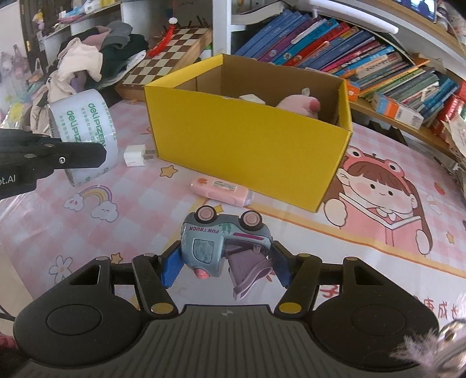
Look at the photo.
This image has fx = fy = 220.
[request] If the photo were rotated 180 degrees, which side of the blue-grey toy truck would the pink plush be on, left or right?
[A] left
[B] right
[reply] A
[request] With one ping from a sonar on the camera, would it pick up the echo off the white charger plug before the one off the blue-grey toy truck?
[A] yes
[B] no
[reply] B
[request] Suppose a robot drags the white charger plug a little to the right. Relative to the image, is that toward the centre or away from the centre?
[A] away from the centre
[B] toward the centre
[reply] B
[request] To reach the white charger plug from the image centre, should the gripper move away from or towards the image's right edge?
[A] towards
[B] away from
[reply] B
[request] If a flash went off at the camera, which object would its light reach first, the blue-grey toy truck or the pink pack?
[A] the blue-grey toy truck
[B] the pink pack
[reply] A
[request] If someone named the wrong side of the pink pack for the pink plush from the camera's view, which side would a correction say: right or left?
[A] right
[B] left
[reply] A
